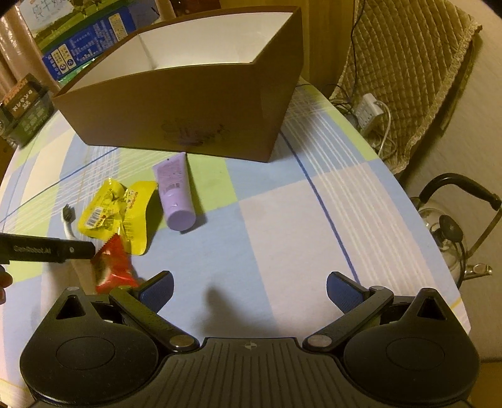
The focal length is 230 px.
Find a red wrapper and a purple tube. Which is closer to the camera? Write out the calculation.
Red wrapper: at (113, 267), depth ≈ 18.9 cm
Purple tube: at (176, 191), depth ≈ 21.9 cm
Compare the depths: 18.9 < 21.9
Closer: red wrapper
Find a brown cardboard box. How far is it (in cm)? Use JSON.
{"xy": [176, 113], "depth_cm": 22.0}
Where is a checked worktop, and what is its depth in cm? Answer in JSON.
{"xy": [267, 220], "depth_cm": 22.0}
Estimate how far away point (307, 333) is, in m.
0.166
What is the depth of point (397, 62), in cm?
47.6
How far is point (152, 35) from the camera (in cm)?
34.9
